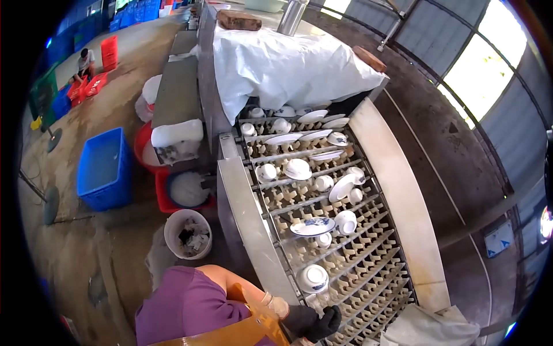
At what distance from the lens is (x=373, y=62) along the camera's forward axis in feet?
2.063

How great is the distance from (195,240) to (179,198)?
12.80 inches

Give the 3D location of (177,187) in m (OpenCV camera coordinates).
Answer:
(-0.827, 0.117, 1.126)

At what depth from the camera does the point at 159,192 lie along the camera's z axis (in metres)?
1.005

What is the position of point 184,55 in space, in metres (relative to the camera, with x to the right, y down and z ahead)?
(-0.906, -0.999, 1.089)

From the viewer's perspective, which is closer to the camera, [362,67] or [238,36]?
[238,36]

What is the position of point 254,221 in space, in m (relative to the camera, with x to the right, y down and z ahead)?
(-0.102, 0.149, 0.505)

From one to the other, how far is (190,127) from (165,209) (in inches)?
26.00

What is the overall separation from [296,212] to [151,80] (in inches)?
81.78

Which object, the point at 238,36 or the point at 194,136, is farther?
the point at 194,136

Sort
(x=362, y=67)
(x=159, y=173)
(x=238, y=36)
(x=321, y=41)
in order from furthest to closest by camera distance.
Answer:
(x=159, y=173)
(x=362, y=67)
(x=321, y=41)
(x=238, y=36)

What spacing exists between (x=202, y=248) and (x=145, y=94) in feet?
5.900

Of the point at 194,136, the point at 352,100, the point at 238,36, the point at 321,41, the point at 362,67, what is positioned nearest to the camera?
the point at 238,36

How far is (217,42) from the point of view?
32.5cm

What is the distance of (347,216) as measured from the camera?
640 millimetres

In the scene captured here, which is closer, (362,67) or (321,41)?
(321,41)

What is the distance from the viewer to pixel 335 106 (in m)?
0.936

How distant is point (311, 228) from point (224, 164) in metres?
0.363

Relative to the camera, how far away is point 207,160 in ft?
3.697

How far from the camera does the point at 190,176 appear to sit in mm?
1237

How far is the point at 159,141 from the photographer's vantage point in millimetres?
649

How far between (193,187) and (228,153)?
83.1 centimetres

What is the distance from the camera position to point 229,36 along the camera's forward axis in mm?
331
